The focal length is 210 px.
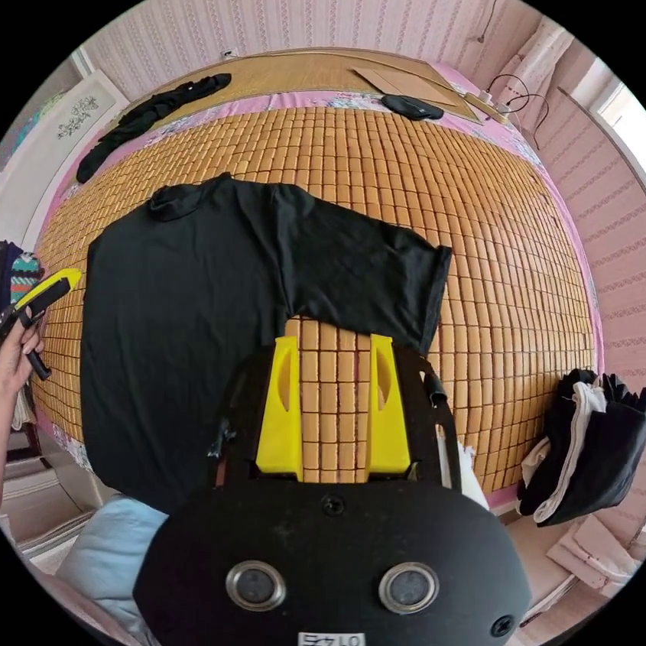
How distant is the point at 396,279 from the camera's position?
0.31m

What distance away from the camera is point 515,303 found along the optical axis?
30.4 cm

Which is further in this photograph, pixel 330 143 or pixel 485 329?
pixel 330 143

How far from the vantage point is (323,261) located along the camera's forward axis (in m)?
0.32

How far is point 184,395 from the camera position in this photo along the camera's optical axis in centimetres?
28.0

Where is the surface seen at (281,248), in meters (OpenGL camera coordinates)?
(-0.064, 0.114, -0.317)

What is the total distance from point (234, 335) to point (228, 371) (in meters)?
0.05

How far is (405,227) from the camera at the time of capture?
33.1 centimetres

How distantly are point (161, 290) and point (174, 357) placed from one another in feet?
0.41

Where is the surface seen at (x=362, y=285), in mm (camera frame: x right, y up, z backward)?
(58, 55, -307)

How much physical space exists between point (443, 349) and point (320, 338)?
0.19 meters

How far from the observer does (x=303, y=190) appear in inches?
13.18

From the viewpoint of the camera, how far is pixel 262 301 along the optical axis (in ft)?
1.00

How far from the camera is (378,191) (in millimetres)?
353

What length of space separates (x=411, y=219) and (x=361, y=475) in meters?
0.42

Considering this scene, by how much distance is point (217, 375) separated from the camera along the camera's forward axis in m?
0.29

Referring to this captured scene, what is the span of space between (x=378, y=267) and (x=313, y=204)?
15.8 cm

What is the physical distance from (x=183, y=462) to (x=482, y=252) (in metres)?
0.64

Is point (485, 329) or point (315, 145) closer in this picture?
point (485, 329)

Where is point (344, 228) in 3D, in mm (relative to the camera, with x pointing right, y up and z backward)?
(33, 152, -327)
